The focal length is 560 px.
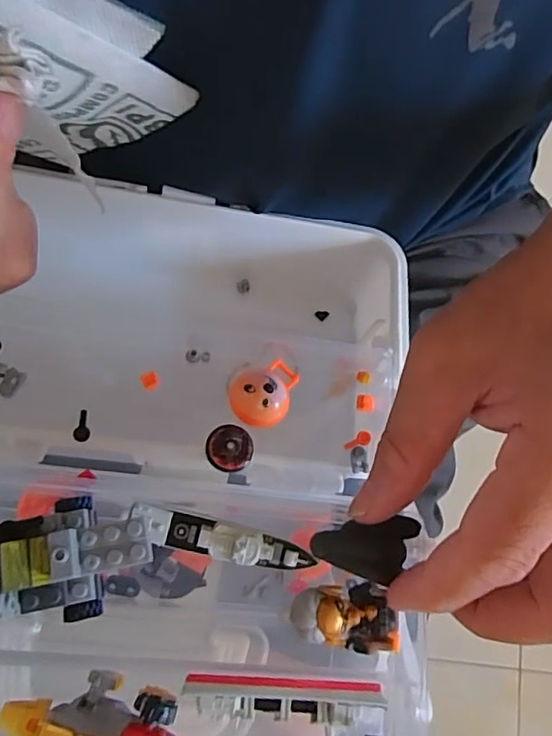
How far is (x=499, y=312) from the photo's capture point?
187 mm

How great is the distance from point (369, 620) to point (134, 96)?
24.3 centimetres

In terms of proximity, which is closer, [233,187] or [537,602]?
[537,602]

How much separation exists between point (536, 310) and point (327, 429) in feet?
0.68

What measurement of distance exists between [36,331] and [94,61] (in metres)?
0.16

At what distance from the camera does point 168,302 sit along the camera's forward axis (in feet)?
1.25

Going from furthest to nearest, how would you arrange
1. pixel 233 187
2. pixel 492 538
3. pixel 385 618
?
1. pixel 233 187
2. pixel 385 618
3. pixel 492 538

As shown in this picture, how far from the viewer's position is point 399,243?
0.35m

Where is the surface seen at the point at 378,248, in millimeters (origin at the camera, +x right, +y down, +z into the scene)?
(64, -75, 351)

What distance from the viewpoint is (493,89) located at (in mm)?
242

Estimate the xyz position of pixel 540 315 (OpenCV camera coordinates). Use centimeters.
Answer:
(8.4, -1.7, 17.9)

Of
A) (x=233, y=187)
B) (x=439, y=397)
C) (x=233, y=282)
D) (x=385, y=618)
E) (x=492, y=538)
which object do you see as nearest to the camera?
(x=492, y=538)

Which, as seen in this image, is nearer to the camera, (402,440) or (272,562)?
(402,440)

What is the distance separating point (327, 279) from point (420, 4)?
214mm

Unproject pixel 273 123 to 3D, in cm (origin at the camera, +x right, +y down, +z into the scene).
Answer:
(-0.1, -10.8, 24.9)

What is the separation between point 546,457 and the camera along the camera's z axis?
0.16m

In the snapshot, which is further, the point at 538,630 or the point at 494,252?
the point at 494,252

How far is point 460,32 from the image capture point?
20.4 centimetres

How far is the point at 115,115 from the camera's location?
10.39 inches

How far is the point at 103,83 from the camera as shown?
0.779ft

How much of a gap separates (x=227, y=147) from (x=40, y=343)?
159mm

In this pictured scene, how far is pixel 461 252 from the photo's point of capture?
1.386 ft

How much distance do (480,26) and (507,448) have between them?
0.15 m
